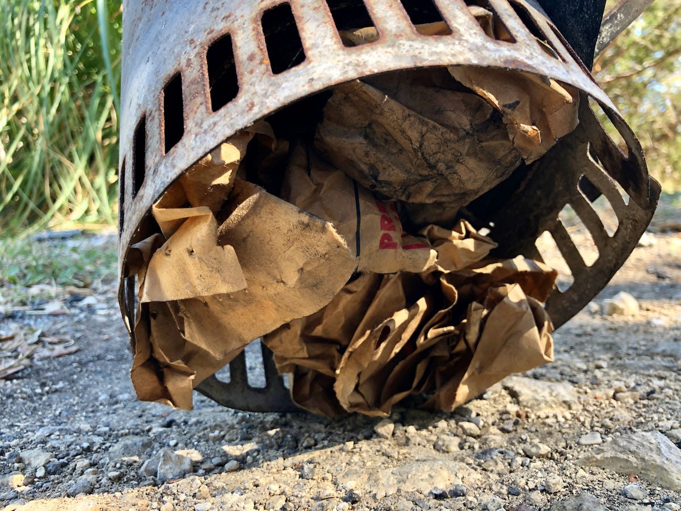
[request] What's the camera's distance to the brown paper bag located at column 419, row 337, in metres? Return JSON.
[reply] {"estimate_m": 0.357}
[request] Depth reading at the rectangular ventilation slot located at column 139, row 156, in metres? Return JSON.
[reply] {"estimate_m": 0.303}
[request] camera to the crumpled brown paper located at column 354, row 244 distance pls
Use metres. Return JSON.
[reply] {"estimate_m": 0.324}
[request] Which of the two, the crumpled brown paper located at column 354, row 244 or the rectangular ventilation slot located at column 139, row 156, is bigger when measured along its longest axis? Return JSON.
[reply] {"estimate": "crumpled brown paper"}
